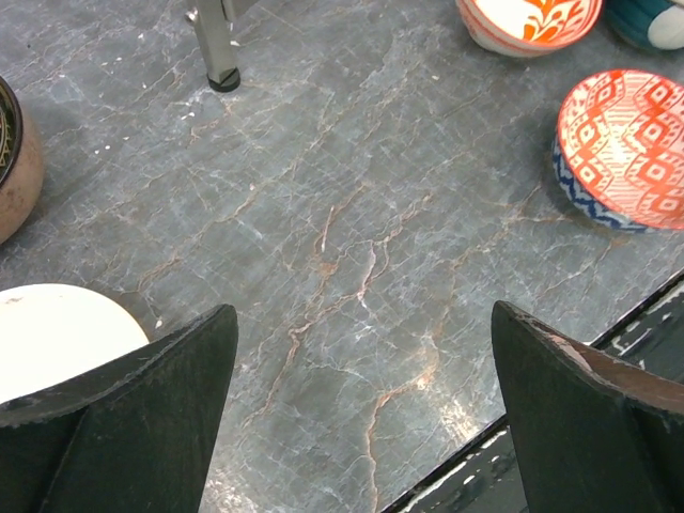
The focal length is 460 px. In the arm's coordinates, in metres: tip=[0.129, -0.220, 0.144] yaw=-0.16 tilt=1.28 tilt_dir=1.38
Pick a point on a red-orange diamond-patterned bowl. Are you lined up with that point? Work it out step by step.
Red-orange diamond-patterned bowl: pixel (646, 141)
Spot straight below the gripper: (341, 377)
Offset right in the image ≈ 0.218 m
Offset up in the image ≈ 0.165 m
Image right, in the arm's axes = (cos(yaw), sin(yaw)) = (cos(-0.16), sin(-0.16)) = (0.987, -0.159)
Image up, in the arm's axes = (-sin(yaw), cos(yaw)) = (0.159, 0.987)
Move = offset right * image right + offset up * image up = 0.218 * (0.987, -0.159) + 0.165 * (0.159, 0.987) = (0.241, 0.128) m
New position = tip + move = (0.129, -0.220) + (0.241, 0.128) = (0.370, -0.092) m
Length of the move = sqrt(0.241^2 + 0.128^2) = 0.273 m
Lined up (within 0.02 m)? 0.273 >= 0.02, so no
